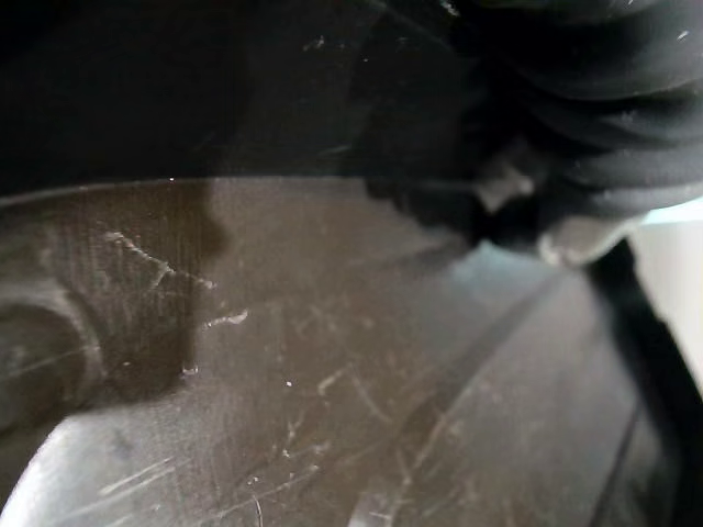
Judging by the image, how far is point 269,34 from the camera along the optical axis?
53 millimetres

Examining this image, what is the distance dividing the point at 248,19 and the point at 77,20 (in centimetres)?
2.2

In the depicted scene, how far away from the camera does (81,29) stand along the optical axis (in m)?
0.044

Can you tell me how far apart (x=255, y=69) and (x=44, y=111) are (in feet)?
0.101

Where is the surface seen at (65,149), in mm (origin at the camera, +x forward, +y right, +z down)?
(51, -45, -19)

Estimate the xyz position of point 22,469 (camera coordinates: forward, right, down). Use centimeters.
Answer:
(4.2, -4.4, 2.5)

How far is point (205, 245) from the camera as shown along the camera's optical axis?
0.066m

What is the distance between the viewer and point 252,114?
0.206 ft

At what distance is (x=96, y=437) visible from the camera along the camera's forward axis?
4.8cm

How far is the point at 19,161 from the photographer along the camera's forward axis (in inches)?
1.87

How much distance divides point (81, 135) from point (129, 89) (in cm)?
1.0

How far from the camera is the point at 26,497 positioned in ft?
0.137

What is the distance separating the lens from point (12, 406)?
0.043 meters

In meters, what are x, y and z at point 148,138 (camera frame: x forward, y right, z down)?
(0.057, -0.036, -0.023)

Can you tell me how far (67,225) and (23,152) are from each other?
1.1cm

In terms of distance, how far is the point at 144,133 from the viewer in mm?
56

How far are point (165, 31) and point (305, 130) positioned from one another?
29 mm
